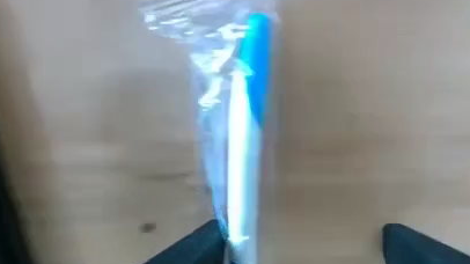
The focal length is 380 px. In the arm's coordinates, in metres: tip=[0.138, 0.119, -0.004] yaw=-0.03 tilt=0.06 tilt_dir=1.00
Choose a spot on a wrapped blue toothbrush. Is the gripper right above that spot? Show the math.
Wrapped blue toothbrush: pixel (242, 138)
Where the gripper would land: (304, 241)
Error right in the picture ~ -0.016 m
Error up in the picture ~ 0.034 m
Picture right, in the arm's axes = (cos(yaw), sin(yaw)) = (cos(-0.03), sin(-0.03)) = (1.000, -0.030)
Picture up, in the arm's axes = (-sin(yaw), cos(yaw)) = (0.030, 1.000)
Move = error right * picture right + error up * picture up = -0.016 * (1.000, -0.030) + 0.034 * (0.030, 1.000) = (-0.015, 0.034) m
Goal = tip + move = (0.138, 0.119) + (-0.015, 0.034) = (0.123, 0.153) m
Length of the move = sqrt((-0.015)**2 + 0.034**2) = 0.037 m
Lined up (within 0.02 m)? 0.037 >= 0.02, so no
